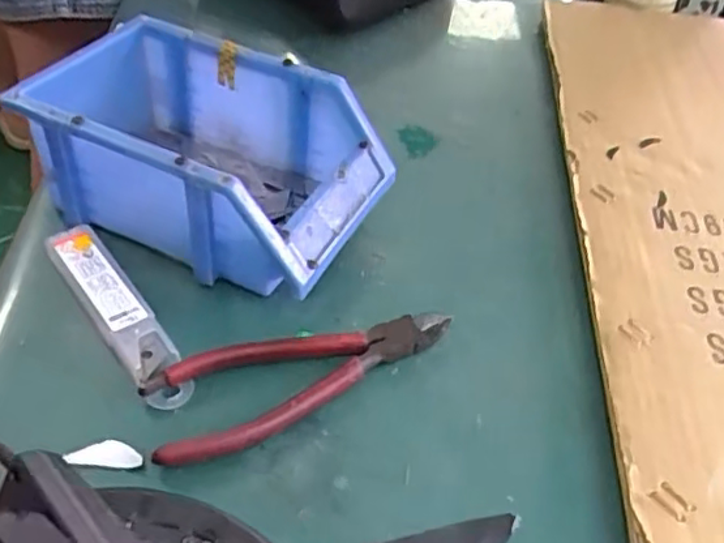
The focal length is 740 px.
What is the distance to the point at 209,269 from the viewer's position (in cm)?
40.3

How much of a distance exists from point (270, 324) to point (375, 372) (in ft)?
0.21

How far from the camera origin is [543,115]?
0.55 m

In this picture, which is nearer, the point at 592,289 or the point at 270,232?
the point at 270,232

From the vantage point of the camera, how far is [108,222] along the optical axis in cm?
42.1

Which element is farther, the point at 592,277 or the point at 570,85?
the point at 570,85

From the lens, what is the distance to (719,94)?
1.832 ft

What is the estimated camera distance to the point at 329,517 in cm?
31.3

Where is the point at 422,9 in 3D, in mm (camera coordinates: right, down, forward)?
(56, -244, 691)

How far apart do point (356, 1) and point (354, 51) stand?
0.145 ft

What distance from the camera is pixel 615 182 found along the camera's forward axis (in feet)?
1.53

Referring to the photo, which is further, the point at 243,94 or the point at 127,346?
the point at 243,94

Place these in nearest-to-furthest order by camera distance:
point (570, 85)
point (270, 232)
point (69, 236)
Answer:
point (270, 232) < point (69, 236) < point (570, 85)

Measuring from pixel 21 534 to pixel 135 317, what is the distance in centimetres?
17.4

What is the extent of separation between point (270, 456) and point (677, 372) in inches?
7.94

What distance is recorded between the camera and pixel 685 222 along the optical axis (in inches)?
17.58

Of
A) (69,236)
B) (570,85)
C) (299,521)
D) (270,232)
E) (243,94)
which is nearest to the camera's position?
(299,521)

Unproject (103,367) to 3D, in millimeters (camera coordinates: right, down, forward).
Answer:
(-125, 47, 359)

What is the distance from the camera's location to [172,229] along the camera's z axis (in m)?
0.40

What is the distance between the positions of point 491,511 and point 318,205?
0.572ft

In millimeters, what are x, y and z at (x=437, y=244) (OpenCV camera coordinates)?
(46, -16, 449)

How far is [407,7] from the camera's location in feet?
2.23

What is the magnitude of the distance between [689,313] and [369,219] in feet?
0.60
